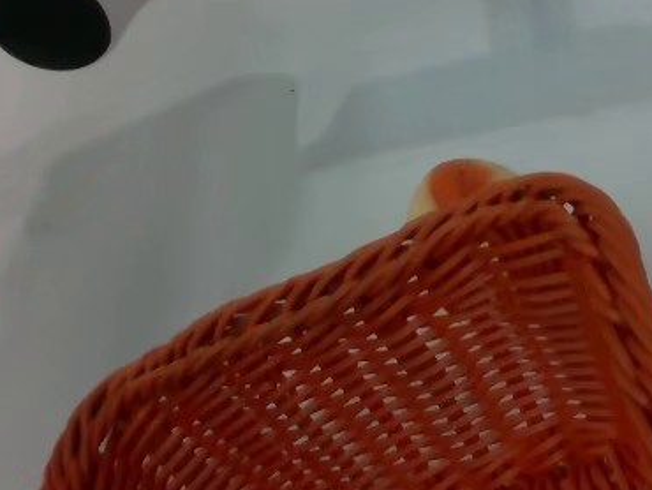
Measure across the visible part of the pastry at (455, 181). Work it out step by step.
True span ≈ 3.8 cm
Opposite edges: (410, 206), (491, 162)
Apparent span = √((491 - 410)² + (206 - 162)²) = 92 px
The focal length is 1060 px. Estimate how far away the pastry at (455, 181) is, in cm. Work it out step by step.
Depth = focal length · true span / apparent span = 1060 · 3.8 / 92 = 43.8 cm
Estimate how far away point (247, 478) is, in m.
0.341
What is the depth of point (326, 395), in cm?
33.7
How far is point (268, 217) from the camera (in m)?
0.486
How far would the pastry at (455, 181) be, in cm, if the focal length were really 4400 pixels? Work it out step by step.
Depth = focal length · true span / apparent span = 4400 · 3.8 / 92 = 181.7 cm
